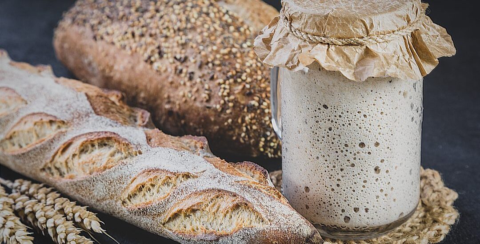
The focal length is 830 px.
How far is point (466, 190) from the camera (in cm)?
56.7
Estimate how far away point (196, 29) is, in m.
0.640
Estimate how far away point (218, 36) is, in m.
0.631
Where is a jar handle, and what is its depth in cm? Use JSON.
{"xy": [276, 100], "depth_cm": 53.9}
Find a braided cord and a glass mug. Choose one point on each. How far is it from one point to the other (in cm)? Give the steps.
Braided cord: at (353, 40), depth ~ 43.5 cm
Glass mug: at (348, 149), depth ~ 47.0 cm
Difference across the image ~ 5.9 cm
Depth difference = 47.0 - 43.5 = 3.5 cm
Total distance = sqrt(difference across the image**2 + depth difference**2) = sqrt(5.9**2 + 3.5**2) = 6.9 cm
